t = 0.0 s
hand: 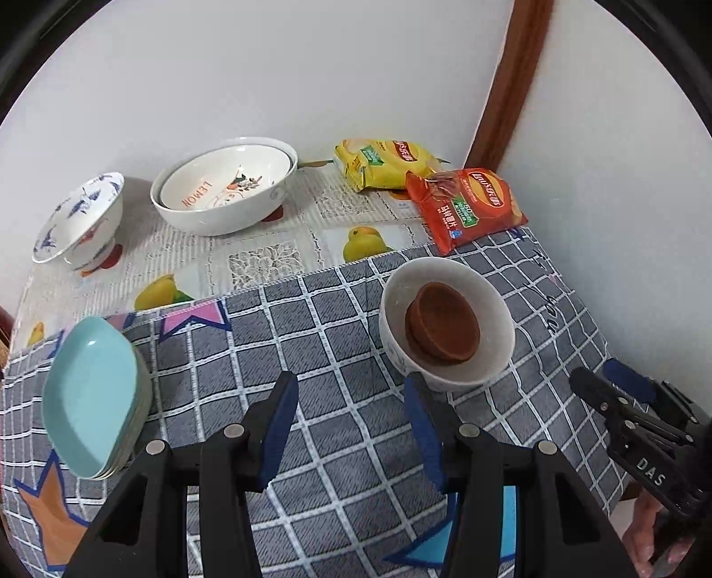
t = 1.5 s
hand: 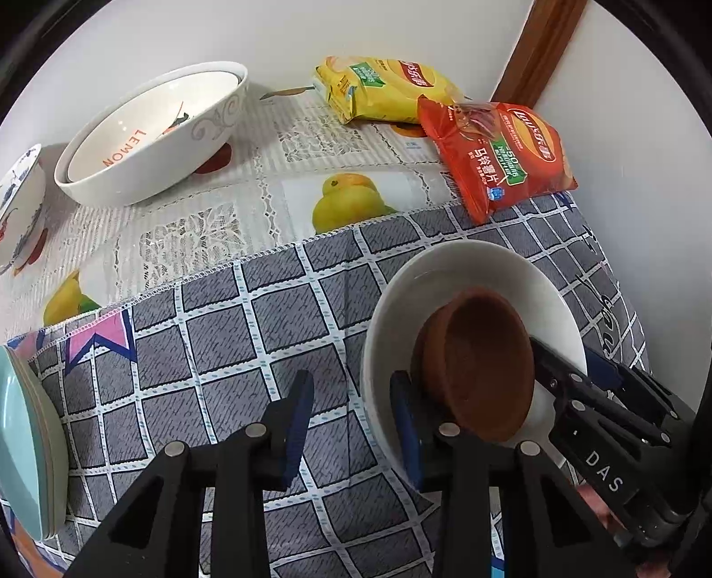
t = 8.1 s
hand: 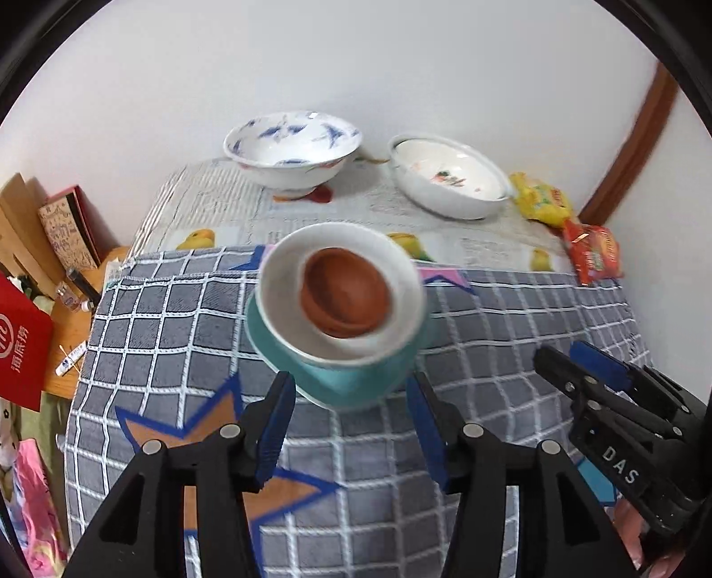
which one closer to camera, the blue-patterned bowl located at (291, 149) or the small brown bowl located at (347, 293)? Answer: The small brown bowl.
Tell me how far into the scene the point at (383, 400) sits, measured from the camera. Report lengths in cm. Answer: ~22.2 cm.
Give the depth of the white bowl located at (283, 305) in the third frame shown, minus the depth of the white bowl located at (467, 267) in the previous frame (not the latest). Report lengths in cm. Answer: 6.3 cm.
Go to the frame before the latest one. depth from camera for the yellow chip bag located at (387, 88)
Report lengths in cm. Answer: ~21.5 cm.
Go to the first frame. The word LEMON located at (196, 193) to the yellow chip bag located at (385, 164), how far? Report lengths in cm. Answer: ~27.9 cm.
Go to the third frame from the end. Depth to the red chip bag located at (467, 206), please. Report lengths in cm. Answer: ~33.2 cm.
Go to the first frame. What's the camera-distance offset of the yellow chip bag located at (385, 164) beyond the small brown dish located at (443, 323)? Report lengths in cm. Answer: ~14.8 cm.
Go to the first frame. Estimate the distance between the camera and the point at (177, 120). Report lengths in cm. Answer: ~28.9 cm.
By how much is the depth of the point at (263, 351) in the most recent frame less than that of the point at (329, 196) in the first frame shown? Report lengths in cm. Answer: 18.7 cm.
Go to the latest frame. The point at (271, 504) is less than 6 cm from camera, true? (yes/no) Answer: No.
